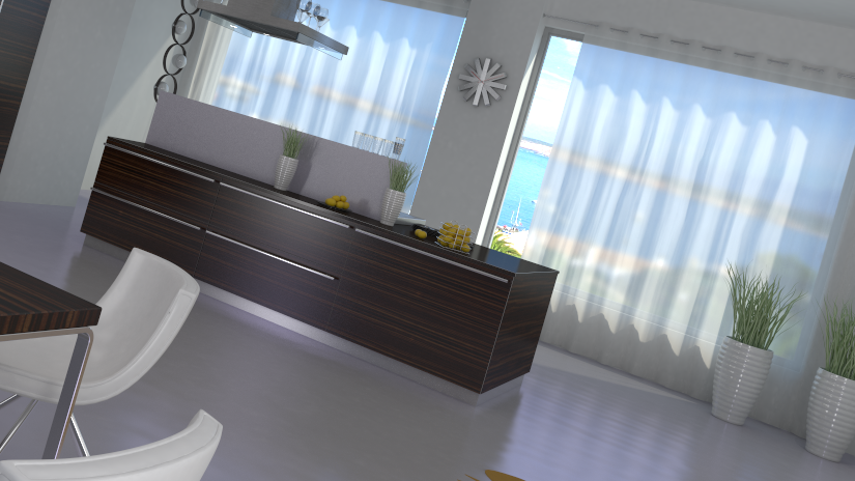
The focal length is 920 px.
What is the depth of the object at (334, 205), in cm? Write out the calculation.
Endpoints: (325, 201), (349, 207)
Physical span ≈ 17.8 cm
Apparent span = √((349 - 325)² + (207 - 201)²) = 25 px
Depth = focal length · physical span / apparent span = 920 · 17.8 / 25 = 655.0 cm
